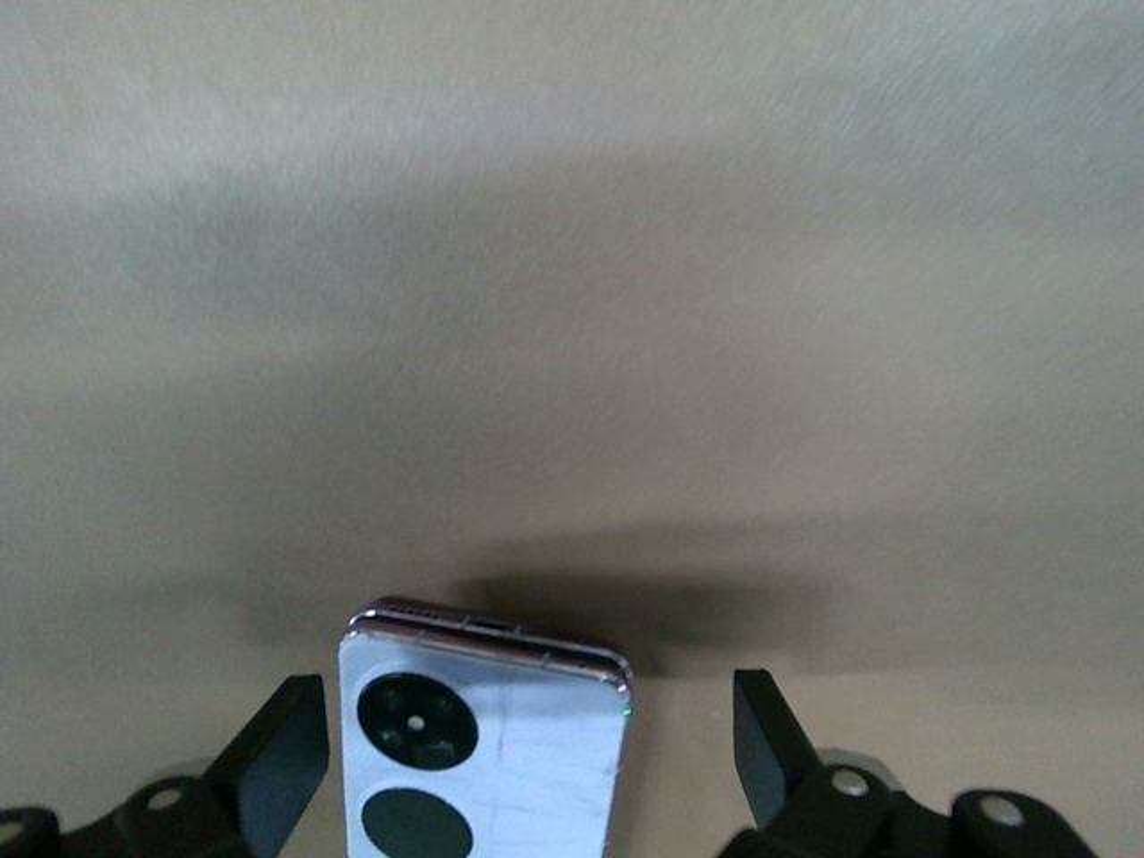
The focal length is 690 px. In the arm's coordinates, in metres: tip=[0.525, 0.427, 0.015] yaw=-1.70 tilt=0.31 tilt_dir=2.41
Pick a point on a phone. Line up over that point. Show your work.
Phone: pixel (481, 751)
Spot straight below the gripper: (533, 674)
Gap right in the image ≈ -0.014 m
Gap up in the image ≈ -0.025 m
Image right, in the arm's axes = (cos(yaw), sin(yaw)) = (cos(-1.70), sin(-1.70)) = (-0.129, -0.992)
Image up, in the arm's axes = (-sin(yaw), cos(yaw)) = (0.992, -0.129)
Move = gap right × image right + gap up × image up = -0.014 × (-0.129, -0.992) + (-0.025) × (0.992, -0.129) = (-0.023, 0.017) m
Target = tip + move = (0.525, 0.427) + (-0.023, 0.017) = (0.502, 0.444) m
Distance to move = √((-0.023)² + 0.017²) = 0.029 m
Lined up before the move (within 0.02 m)? 0.029 ≥ 0.02, so no
